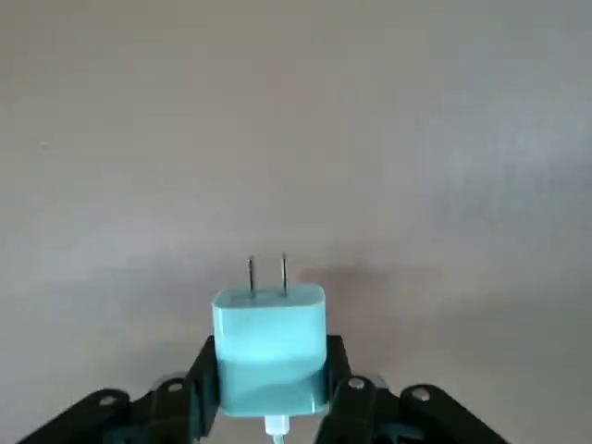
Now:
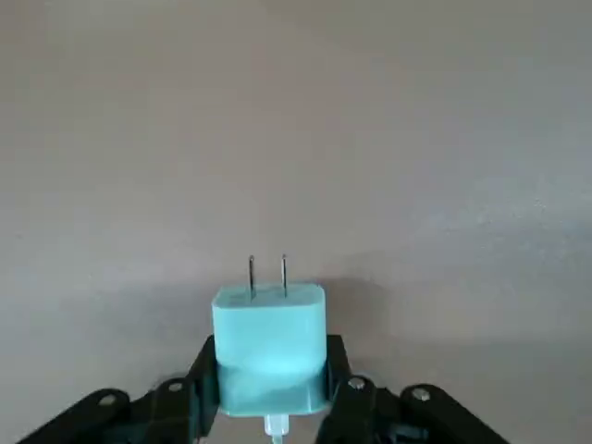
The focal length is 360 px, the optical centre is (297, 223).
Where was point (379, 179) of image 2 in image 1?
[413, 56]
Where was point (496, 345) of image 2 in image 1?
[530, 198]
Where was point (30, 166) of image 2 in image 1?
[58, 78]
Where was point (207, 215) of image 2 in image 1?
[247, 107]
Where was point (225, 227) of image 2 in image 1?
[265, 117]
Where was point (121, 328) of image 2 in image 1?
[174, 224]
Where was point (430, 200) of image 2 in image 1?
[463, 71]
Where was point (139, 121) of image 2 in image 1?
[166, 22]
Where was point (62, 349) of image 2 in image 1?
[118, 249]
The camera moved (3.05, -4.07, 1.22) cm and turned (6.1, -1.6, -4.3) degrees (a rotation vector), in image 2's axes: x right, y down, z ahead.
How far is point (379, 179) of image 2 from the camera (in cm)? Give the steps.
In image 1: (413, 56)
Lens distortion: small
Without the rotation = (413, 56) rotated by (-6.1, 1.6, 4.3) degrees = (430, 108)
Parallax in y = 108 - 179 = -71 px
Pixels from centre = 108 - 223 = -115 px
Depth = (focal length × move down - pixels from centre × move ahead) / parallax = (360 × (-4.07) - (-115) × 1.22) / (-71) = (-1465.2 - (-140.3)) / (-71) = -1324.9 / (-71) = 18.7 cm
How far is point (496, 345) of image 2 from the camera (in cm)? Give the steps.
In image 1: (530, 198)
Lens distortion: small
Without the rotation = (530, 198) rotated by (-6.1, 1.6, 4.3) degrees = (545, 255)
Parallax in y = 255 - 345 = -90 px
Pixels from centre = 255 - 223 = 32 px
Depth = (focal length × move down - pixels from centre × move ahead) / parallax = (360 × (-4.07) - 32 × 1.22) / (-90) = (-1465.2 - 39.04) / (-90) = -1504.24 / (-90) = 16.7 cm
